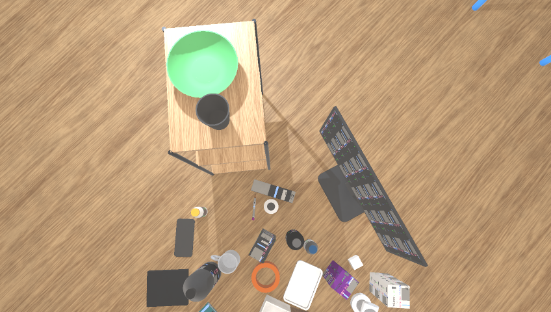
Is the monitor located at [362, 190] at less than 2.1 feet from the camera?
no
Is the spot at [518, 71] at less than 2.1 feet from the camera?
no
Is the bottle located at [294, 240] at less than 3 feet from the camera?
no
Is the spot at [206, 45] at less than 4 feet from the camera?
yes
Is the spot at [181, 101] at less than 4 feet from the camera?
yes
Is the spot at [284, 199] at less than 5.4 feet from the camera?
yes
How far does the spot at [481, 282] lie from the point of view of this shot?
about 4.2 feet
